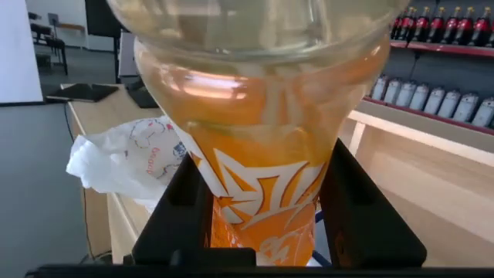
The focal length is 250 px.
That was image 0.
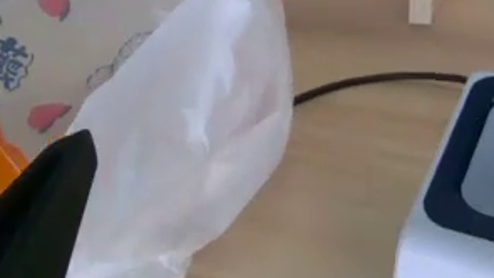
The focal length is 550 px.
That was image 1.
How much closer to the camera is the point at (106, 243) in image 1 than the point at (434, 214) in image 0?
0.224 meters
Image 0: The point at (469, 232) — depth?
About 0.414 meters
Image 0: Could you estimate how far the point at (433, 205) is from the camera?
About 0.450 meters
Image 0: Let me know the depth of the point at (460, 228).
About 0.421 meters
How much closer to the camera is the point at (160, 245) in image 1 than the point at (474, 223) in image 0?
0.171 meters
